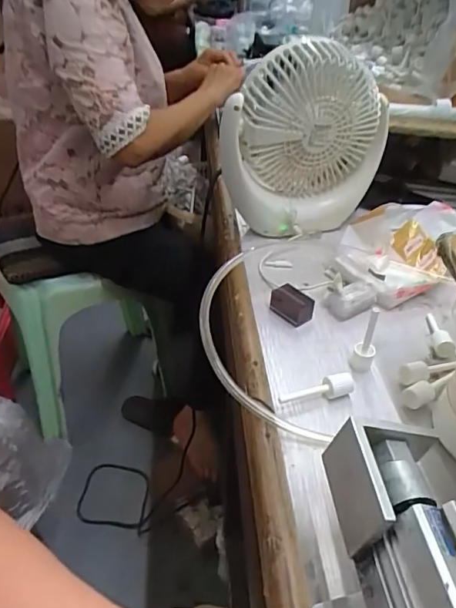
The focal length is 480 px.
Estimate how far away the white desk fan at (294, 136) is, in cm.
56.1
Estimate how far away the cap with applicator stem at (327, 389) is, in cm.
39.2
